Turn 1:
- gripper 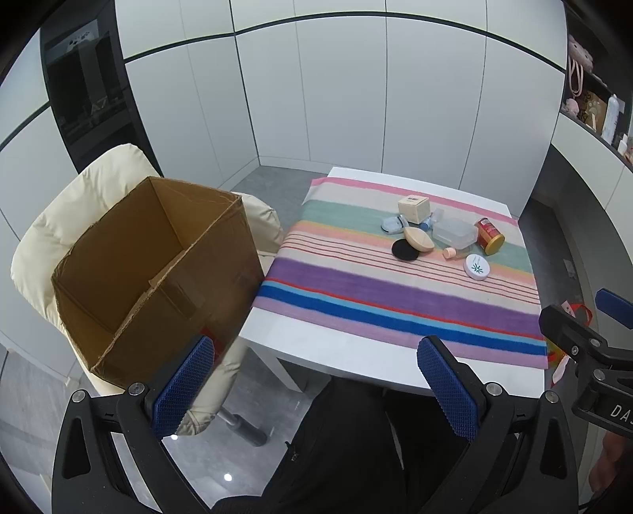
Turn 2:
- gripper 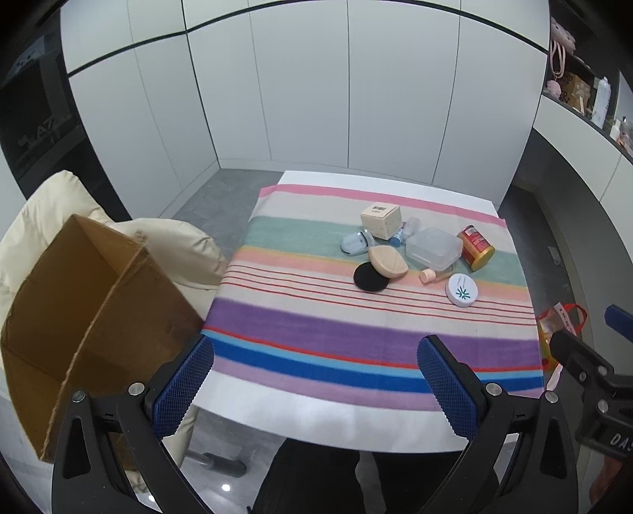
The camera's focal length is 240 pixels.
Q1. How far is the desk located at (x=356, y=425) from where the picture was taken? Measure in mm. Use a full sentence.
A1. Measured from the camera, the desk located at (x=356, y=425) is 244 mm away.

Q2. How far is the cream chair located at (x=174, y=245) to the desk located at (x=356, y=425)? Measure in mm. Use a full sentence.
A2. The Euclidean distance from the cream chair located at (x=174, y=245) to the desk located at (x=356, y=425) measures 397 mm.

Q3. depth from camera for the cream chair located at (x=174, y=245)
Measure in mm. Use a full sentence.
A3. The cream chair located at (x=174, y=245) lies at roughly 376 mm from the camera.

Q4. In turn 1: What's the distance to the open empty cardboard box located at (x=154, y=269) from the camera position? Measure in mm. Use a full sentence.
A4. Seen from the camera, the open empty cardboard box located at (x=154, y=269) lies at a depth of 479 mm.

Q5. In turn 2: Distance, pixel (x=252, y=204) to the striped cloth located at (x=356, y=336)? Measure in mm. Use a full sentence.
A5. The 3D distance between pixel (x=252, y=204) and the striped cloth located at (x=356, y=336) comes to 1084 mm.

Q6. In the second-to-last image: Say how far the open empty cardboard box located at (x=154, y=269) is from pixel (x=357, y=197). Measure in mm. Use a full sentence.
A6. The distance separating the open empty cardboard box located at (x=154, y=269) and pixel (x=357, y=197) is roughly 514 mm.

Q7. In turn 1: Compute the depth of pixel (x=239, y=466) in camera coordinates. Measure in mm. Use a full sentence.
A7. From the look of it, pixel (x=239, y=466) is 544 mm from the camera.

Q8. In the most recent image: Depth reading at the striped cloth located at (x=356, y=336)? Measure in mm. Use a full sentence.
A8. The striped cloth located at (x=356, y=336) has a depth from the camera of 315 mm.

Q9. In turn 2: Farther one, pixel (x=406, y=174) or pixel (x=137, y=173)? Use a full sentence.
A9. Given pixel (x=406, y=174) and pixel (x=137, y=173), the farther one from the lens is pixel (x=406, y=174).

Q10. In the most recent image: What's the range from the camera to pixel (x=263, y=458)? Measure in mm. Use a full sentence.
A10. The distance between the lens and pixel (x=263, y=458) is 544 mm.

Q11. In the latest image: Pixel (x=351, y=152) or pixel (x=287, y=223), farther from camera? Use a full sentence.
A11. Of pixel (x=351, y=152) and pixel (x=287, y=223), the one with the larger depth is pixel (x=351, y=152).

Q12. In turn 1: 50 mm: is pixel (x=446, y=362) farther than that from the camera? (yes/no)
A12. Yes

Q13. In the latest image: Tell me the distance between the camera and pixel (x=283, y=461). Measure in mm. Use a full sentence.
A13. Pixel (x=283, y=461) lies at roughly 233 mm from the camera.

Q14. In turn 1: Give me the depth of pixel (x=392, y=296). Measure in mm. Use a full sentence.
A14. The z-distance from the camera to pixel (x=392, y=296) is 387 mm.

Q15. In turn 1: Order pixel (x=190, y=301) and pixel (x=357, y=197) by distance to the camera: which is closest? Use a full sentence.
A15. Comparing pixel (x=190, y=301) with pixel (x=357, y=197), the nearer to the camera is pixel (x=190, y=301).

